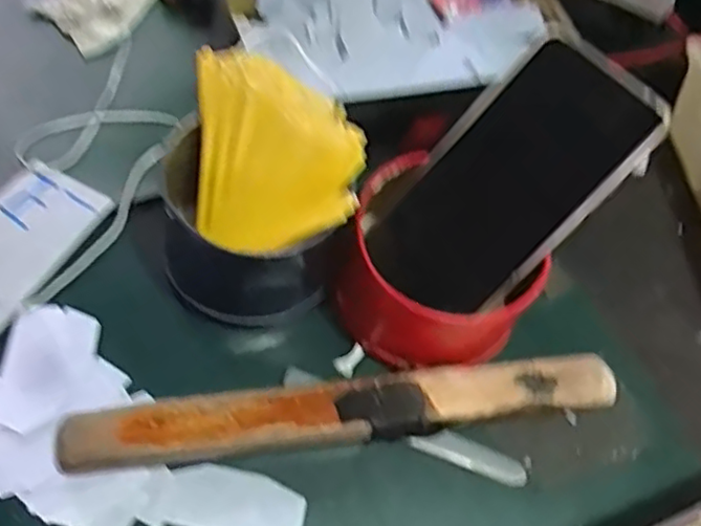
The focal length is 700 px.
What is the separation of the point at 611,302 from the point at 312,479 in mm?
216

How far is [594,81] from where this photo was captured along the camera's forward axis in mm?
347

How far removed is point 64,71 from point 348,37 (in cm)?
19.7

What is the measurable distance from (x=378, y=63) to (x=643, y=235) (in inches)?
8.25

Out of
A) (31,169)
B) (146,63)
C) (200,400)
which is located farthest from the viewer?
(146,63)

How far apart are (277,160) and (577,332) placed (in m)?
0.208

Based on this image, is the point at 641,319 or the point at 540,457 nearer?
the point at 540,457

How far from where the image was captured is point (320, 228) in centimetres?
33.8

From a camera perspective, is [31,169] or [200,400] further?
[31,169]

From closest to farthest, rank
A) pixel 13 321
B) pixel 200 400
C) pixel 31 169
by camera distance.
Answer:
pixel 200 400 < pixel 13 321 < pixel 31 169

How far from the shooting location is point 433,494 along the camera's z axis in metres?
0.353

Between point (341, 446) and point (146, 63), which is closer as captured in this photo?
point (341, 446)

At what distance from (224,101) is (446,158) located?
4.77 inches

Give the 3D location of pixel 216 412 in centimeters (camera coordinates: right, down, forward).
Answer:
(-6.4, 7.1, 32.8)

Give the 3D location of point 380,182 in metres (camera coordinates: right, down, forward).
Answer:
(0.016, -0.043, 0.377)

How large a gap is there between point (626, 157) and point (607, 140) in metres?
0.012

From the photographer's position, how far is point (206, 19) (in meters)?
0.471

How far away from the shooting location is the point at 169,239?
0.409 m

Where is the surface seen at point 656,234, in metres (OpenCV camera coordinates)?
(0.199, -0.019, 0.467)

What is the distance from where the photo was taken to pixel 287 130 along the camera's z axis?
1.160ft

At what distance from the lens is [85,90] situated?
1.510ft

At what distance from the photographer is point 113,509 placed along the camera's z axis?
318 millimetres

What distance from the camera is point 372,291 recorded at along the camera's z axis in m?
0.390
